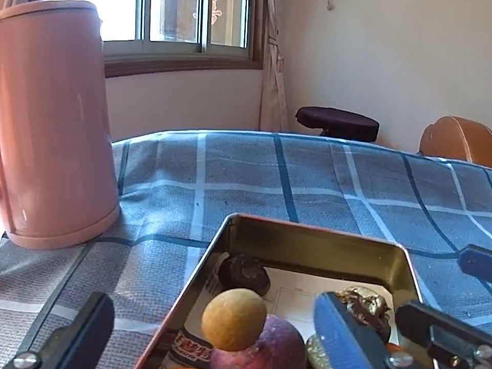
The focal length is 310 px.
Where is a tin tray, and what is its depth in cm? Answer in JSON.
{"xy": [324, 240], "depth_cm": 23.9}
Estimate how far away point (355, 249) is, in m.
0.235
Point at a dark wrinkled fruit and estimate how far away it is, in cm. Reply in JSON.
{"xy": [367, 309], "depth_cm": 17.3}
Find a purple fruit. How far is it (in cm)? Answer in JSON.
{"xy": [265, 363], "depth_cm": 13.0}
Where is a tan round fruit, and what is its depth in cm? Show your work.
Location: (234, 319)
Opposite edges: (203, 310), (263, 327)
Span in pixels = √((263 - 203)² + (327 - 310)²) = 62 px
Physical span ≈ 2.6 cm
Distance = focal length · physical span / span in pixels = 310 · 2.6 / 62 = 13.0 cm
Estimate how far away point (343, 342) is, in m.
0.087
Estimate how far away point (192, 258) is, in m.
0.272
